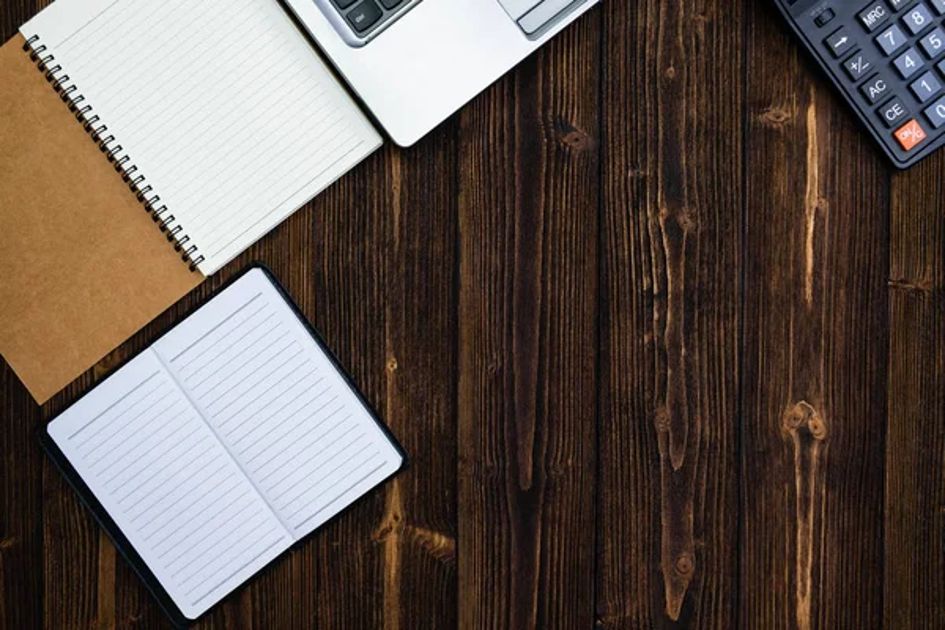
Prompt: How far is it from the lined notebook page at (x=169, y=484) over to the black leather notebook at (x=221, y=446)? Answer in a sentence.
Response: The vector from the lined notebook page at (x=169, y=484) to the black leather notebook at (x=221, y=446) has a length of 4.3 cm.

Prompt: distance from camera to the black leather notebook at (x=221, y=446)? Answer in a sentence.
Response: The black leather notebook at (x=221, y=446) sits 91.0 cm from the camera.

Prompt: Find out if the spiral binding wire is farther than 200 cm from the camera
True or false?
Response: False.

Prompt: Could you tell me how far apart the spiral binding wire at (x=112, y=151) and pixel (x=542, y=170) really are? Answer in a sentence.
Response: Pixel (x=542, y=170) lies at a distance from the spiral binding wire at (x=112, y=151) of about 27.5 cm.

